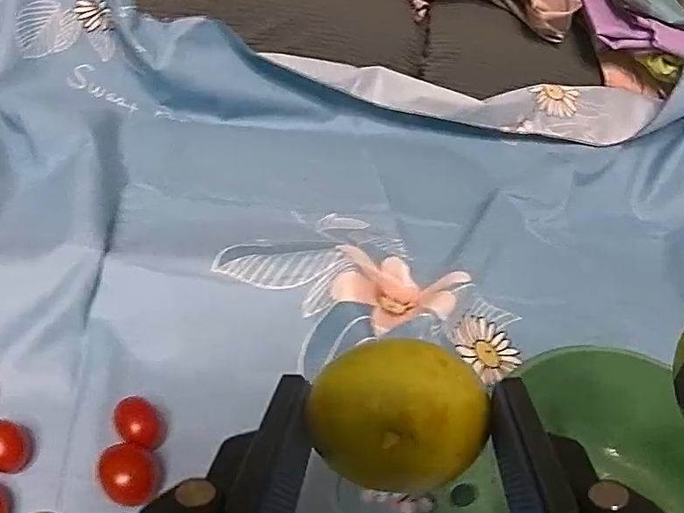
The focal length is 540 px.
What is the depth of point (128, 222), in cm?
37.2
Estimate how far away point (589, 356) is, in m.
0.305
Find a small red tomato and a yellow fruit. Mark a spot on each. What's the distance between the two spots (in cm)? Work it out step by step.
Small red tomato: pixel (130, 472), depth ≈ 21.8 cm
Yellow fruit: pixel (399, 417), depth ≈ 10.1 cm
Offset across the image ≈ 14.9 cm
Depth offset = 21.8 - 10.1 = 11.7 cm
Straight-line distance = √(offset across the image² + depth offset²) = √(14.9² + 11.7²) = 18.9 cm
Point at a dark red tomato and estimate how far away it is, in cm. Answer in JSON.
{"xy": [135, 417], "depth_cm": 24.7}
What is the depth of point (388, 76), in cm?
61.3
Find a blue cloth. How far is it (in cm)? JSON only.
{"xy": [81, 198], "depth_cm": 33.4}
